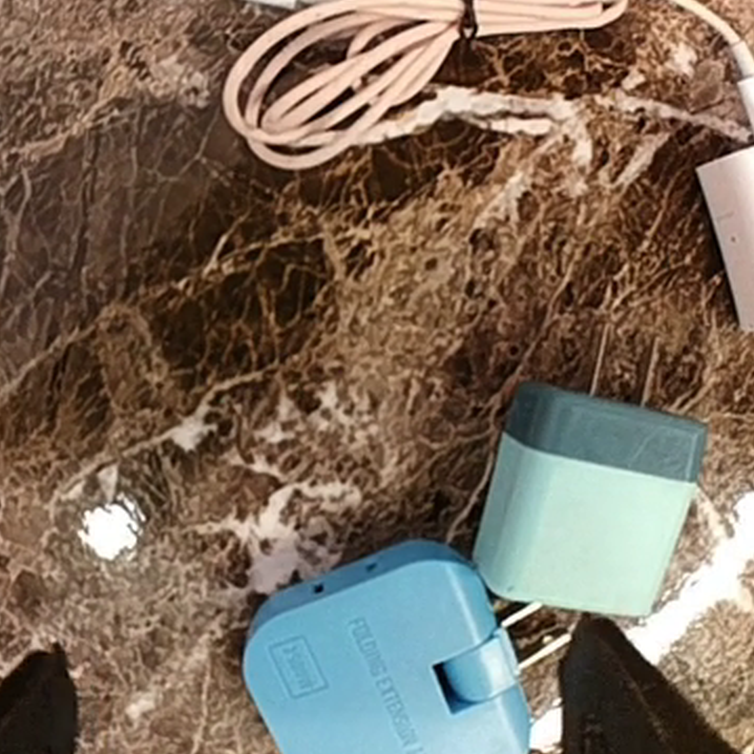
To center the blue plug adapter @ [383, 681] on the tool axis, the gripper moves 0.8 in right and 1.8 in down.
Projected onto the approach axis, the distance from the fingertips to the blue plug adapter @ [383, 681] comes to 1.3 in.
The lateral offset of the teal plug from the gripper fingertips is 2.4 in right.
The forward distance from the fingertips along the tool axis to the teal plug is 1.7 in.
